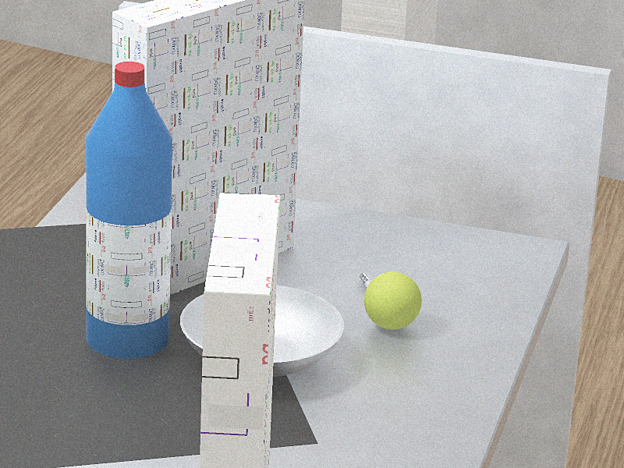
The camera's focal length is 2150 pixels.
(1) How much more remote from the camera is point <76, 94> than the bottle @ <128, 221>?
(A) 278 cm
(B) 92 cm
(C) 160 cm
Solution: (A) 278 cm
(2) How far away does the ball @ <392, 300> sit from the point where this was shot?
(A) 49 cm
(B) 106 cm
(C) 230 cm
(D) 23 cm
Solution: (C) 230 cm
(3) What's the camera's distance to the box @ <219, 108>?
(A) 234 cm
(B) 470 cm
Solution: (A) 234 cm
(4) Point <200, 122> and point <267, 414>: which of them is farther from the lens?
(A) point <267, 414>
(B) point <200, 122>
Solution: (B) point <200, 122>
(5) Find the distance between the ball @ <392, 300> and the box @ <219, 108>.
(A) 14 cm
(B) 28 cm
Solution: (B) 28 cm
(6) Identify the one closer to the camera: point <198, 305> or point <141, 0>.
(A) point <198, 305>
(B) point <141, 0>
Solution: (A) point <198, 305>
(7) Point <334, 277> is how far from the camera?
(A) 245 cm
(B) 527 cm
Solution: (A) 245 cm
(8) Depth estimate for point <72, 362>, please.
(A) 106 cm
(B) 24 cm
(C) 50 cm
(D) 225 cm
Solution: (D) 225 cm
